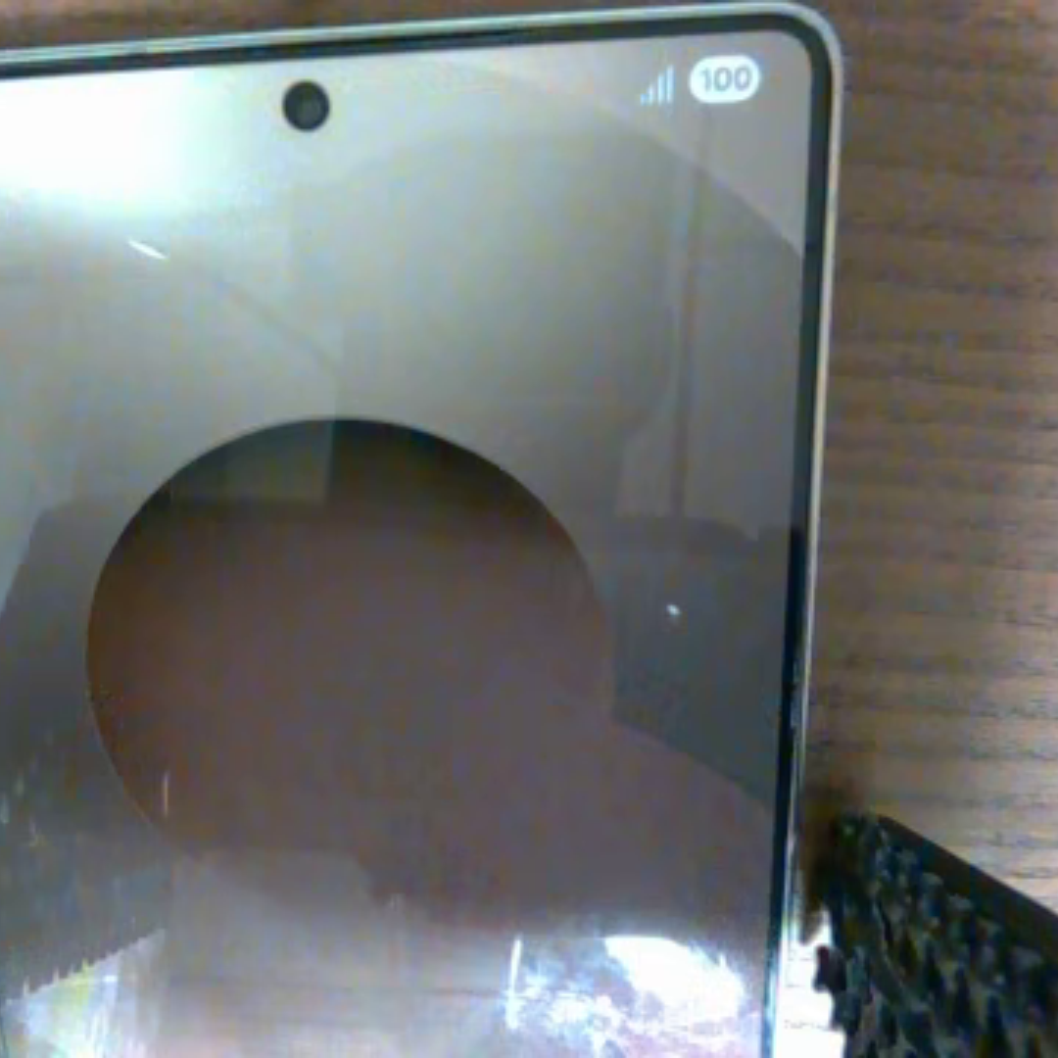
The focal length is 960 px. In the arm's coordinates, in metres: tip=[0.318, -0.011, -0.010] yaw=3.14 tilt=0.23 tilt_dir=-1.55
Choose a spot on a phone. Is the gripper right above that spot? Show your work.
Phone: pixel (336, 307)
Where the gripper would land: (403, 867)
Offset right in the image ≈ -0.006 m
Offset up in the image ≈ 0.054 m
Image right, in the arm's axes = (cos(yaw), sin(yaw)) = (cos(3.14), sin(3.14)) = (-1.000, 0.002)
Image up, in the arm's axes = (-sin(yaw), cos(yaw)) = (-0.002, -1.000)
Move = offset right * image right + offset up * image up = -0.006 * (-1.000, 0.002) + 0.054 * (-0.002, -1.000) = (0.006, -0.054) m
Goal = tip + move = (0.318, -0.011) + (0.006, -0.054) = (0.324, -0.065) m
Length of the move = sqrt(0.006^2 + (-0.054)^2) = 0.054 m
Lined up (within 0.02 m)? 0.054 >= 0.02, so no
